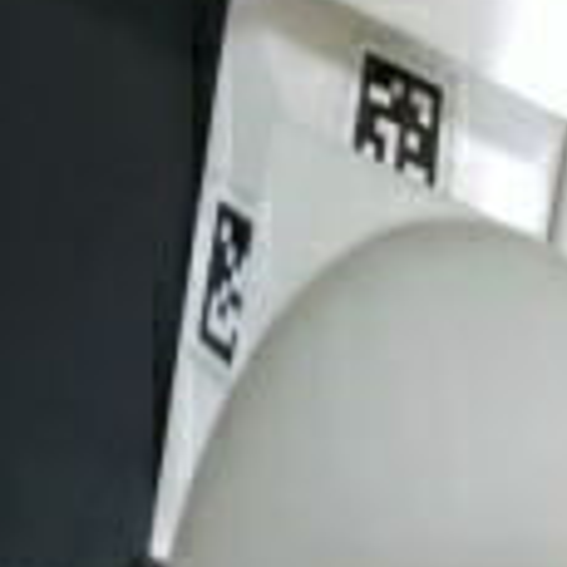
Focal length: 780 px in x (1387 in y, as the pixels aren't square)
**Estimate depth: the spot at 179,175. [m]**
0.200

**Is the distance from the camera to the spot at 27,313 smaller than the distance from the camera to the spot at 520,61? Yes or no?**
no

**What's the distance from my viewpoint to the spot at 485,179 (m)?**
0.184

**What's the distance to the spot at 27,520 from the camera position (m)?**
0.209

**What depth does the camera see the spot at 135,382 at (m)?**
0.205

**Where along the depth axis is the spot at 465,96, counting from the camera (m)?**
0.182

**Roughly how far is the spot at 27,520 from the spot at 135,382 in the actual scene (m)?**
0.033

